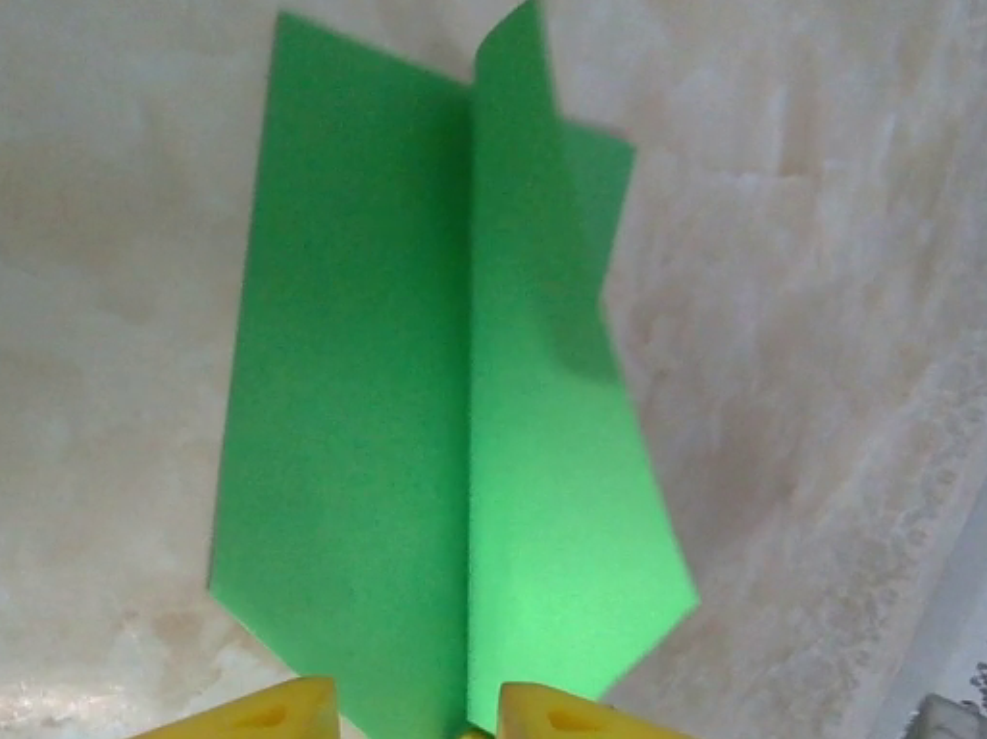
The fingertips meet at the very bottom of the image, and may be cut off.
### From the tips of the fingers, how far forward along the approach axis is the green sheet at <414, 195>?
I'd say 3.2 inches.

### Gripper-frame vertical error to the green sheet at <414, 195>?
Move the gripper 2.0 inches up.

